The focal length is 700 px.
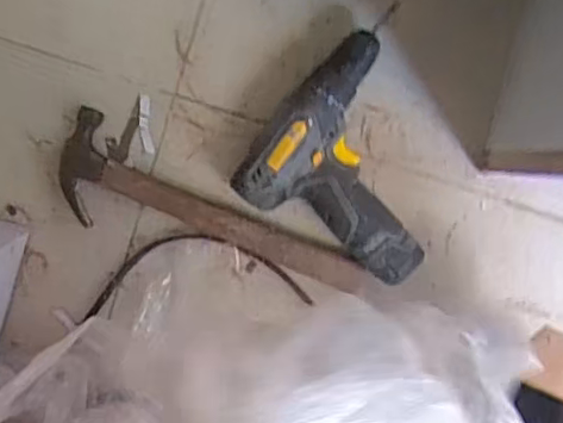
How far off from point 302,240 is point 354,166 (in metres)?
0.087

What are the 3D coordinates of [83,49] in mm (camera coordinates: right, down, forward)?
(-191, -156, 688)

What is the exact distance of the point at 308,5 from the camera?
0.674 metres

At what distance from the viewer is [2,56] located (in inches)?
27.25

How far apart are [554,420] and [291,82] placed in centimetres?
38.8

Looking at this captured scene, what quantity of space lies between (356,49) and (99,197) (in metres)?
0.280

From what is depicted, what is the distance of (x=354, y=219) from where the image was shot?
25.55 inches

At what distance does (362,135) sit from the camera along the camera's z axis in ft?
2.280

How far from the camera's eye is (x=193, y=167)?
2.246 ft

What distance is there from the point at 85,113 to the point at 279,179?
19.5 centimetres

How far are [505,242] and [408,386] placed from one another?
401 mm

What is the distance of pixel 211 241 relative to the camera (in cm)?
68.5

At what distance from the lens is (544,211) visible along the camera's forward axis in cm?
68.8

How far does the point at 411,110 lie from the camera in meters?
0.694

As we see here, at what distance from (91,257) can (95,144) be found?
11.0 centimetres

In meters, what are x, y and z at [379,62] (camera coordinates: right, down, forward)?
(0.096, -0.146, 0.693)

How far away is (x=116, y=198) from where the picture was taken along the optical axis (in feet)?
2.236

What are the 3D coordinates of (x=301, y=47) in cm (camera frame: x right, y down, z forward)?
(1.9, -15.7, 67.5)
